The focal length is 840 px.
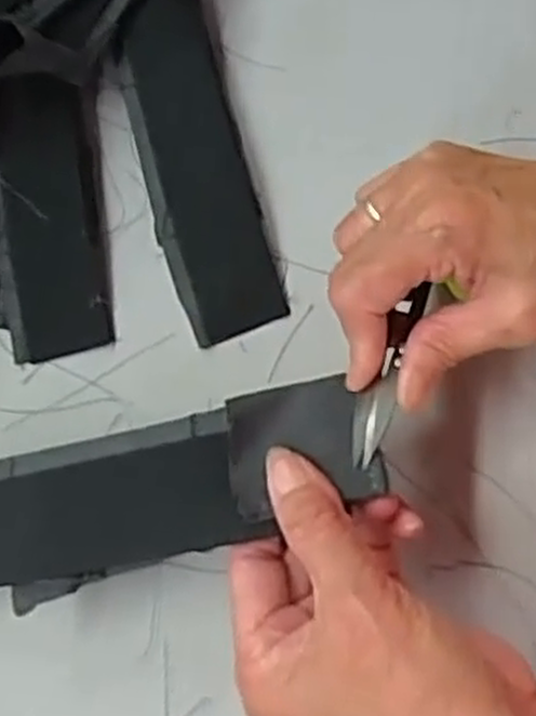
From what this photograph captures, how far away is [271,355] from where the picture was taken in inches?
15.50

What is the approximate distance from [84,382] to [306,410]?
0.413 feet

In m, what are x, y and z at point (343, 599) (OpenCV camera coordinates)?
(0.024, 0.070, 0.280)

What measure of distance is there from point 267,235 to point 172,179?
52 mm

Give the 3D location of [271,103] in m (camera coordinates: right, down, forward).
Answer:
(0.001, -0.129, 0.408)

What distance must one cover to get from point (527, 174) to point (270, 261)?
0.136m

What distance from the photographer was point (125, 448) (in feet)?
1.120

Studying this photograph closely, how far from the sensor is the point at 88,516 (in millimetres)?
346

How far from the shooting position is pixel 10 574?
359 mm

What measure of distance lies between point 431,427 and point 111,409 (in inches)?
5.60

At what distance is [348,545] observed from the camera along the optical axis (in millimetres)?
289

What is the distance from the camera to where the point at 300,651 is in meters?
0.293

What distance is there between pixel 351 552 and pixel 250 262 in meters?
0.152

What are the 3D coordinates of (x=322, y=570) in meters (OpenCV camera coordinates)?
(0.019, 0.063, 0.286)

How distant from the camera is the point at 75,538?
0.347 m

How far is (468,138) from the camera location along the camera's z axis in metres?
0.390

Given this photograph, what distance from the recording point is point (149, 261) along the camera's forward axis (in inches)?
15.76
